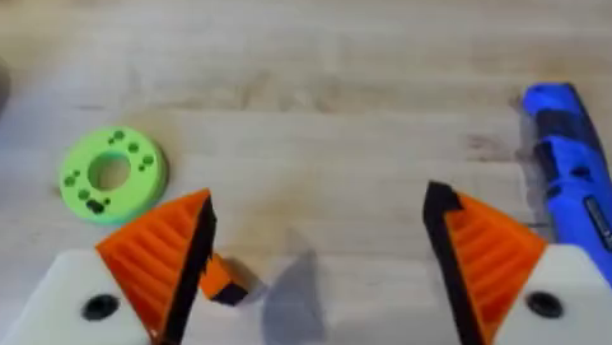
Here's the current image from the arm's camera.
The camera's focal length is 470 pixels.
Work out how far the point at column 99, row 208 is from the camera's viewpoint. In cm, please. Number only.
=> 39.7
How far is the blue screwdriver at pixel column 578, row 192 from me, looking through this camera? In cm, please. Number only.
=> 37.1
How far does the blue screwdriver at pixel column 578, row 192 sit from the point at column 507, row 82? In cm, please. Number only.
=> 13.3
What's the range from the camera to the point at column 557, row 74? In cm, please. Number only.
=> 45.2
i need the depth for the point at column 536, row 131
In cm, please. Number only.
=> 42.5
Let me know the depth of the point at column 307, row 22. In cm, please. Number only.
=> 48.0
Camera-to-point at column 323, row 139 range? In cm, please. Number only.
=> 43.5
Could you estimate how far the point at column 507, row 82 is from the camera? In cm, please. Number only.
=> 45.1
